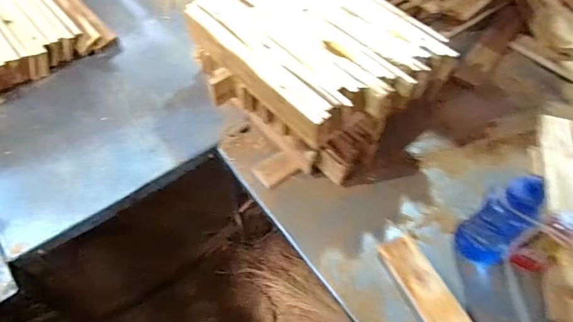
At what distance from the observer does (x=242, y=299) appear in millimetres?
1428

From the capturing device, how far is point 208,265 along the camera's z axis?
1.455m

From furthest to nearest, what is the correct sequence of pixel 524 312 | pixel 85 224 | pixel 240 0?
1. pixel 240 0
2. pixel 85 224
3. pixel 524 312

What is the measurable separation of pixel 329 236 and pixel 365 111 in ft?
0.977

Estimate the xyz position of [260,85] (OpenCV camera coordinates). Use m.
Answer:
(-0.056, -0.163, 0.838)

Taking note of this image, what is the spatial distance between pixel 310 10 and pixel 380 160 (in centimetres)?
41.5

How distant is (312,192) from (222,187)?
61.2 centimetres

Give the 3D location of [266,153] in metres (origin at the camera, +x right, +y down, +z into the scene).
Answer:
(-0.051, -0.020, 1.002)

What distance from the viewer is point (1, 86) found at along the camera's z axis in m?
1.069

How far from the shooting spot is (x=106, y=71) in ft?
3.838

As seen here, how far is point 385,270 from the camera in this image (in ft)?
2.714

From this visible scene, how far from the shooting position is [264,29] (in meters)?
0.914

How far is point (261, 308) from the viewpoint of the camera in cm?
140.9

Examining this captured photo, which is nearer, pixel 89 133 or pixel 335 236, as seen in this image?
pixel 335 236

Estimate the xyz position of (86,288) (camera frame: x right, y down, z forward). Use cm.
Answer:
(-67.3, 43.2, 131.1)

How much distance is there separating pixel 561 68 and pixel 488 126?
373mm

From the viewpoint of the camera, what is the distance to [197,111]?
1.068 m

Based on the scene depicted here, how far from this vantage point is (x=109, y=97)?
3.608 feet

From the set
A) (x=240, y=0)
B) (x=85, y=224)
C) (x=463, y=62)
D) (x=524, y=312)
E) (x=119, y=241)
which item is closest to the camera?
(x=524, y=312)

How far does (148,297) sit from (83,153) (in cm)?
65.9

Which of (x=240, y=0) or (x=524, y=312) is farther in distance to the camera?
(x=240, y=0)

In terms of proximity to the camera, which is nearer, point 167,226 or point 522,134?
point 522,134

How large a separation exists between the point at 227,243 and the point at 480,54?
108.3cm
